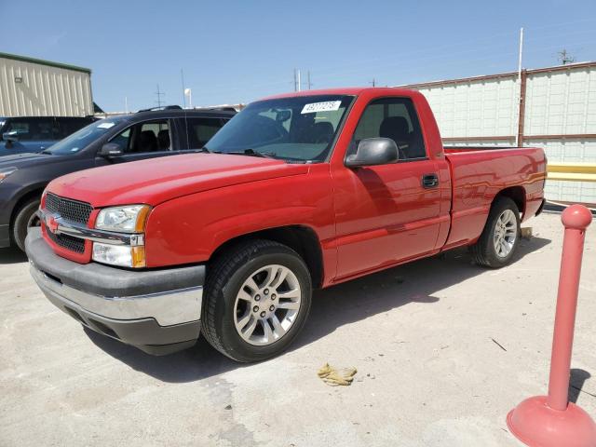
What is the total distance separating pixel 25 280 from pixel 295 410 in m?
3.79

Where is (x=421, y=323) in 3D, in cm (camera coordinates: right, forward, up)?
(97, 388, -79)

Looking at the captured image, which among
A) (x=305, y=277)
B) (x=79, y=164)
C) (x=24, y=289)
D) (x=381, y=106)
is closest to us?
(x=305, y=277)

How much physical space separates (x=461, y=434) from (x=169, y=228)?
6.13 ft

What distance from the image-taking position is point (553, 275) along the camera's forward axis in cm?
517

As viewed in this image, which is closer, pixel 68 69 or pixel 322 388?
pixel 322 388

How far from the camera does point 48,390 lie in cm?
300

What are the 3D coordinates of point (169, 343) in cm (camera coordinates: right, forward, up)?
(-75, 285, -69)

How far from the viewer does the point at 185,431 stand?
2.57 metres

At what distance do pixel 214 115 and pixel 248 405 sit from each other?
5142mm

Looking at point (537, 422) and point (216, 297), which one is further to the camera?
point (216, 297)

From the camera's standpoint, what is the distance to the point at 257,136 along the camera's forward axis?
405 cm

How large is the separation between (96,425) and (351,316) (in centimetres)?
212

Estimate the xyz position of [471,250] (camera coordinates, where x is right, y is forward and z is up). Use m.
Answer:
(1.86, 5.26, -0.29)

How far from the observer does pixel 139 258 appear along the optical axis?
268 centimetres

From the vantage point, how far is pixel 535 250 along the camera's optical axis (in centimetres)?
620

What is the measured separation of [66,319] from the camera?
408cm

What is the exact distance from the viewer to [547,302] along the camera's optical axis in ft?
14.3

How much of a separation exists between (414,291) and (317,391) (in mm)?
2047

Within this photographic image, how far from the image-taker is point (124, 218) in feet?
8.90

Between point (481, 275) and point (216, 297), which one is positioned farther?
point (481, 275)

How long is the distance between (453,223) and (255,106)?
2.09 m

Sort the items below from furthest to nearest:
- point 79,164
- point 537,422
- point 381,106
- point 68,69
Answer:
1. point 68,69
2. point 79,164
3. point 381,106
4. point 537,422
